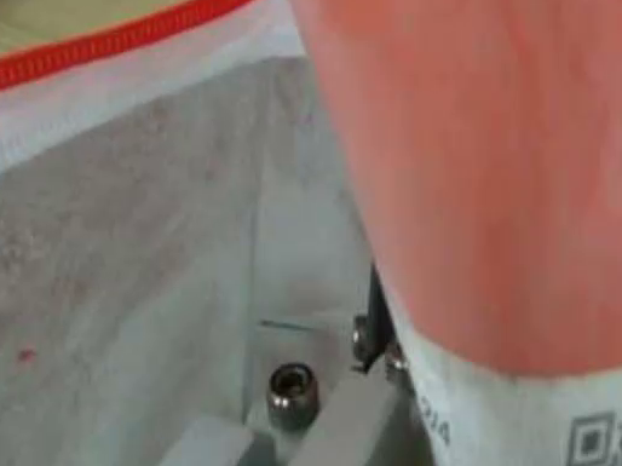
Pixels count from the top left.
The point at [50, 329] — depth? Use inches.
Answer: 8.4 inches.
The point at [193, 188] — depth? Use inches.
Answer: 8.8 inches.
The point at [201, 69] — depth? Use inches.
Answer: 7.5 inches.
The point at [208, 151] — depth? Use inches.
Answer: 8.5 inches.
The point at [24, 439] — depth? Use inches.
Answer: 8.6 inches.
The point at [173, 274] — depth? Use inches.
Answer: 9.6 inches.
